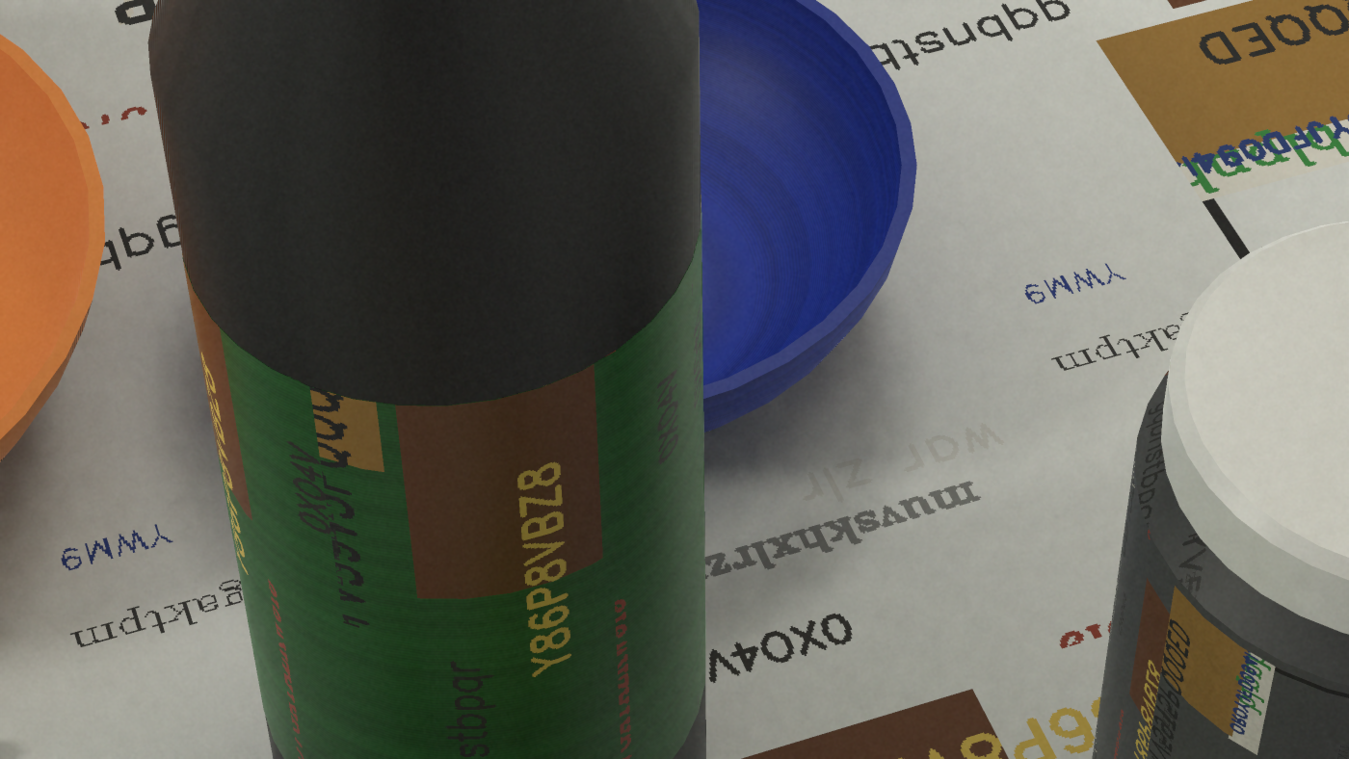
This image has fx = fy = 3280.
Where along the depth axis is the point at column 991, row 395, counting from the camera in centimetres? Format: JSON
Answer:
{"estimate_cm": 65.4}
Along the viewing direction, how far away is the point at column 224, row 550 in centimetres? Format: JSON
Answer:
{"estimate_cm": 63.0}
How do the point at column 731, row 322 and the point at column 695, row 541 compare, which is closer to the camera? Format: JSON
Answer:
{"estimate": "point at column 695, row 541"}
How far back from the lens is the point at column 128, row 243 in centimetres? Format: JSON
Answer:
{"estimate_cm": 68.5}
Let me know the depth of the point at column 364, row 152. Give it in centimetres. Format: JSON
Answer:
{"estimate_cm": 42.3}
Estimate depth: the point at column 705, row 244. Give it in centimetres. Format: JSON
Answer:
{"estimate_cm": 67.7}
